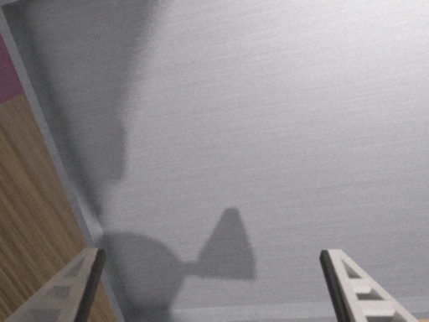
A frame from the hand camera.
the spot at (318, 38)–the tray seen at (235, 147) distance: 79 mm
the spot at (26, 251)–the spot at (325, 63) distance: 266 mm
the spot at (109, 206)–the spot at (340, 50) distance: 183 mm
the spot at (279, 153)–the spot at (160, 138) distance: 77 mm
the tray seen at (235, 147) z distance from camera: 225 mm
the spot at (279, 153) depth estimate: 223 mm
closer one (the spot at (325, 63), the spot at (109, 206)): the spot at (325, 63)
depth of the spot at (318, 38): 194 mm
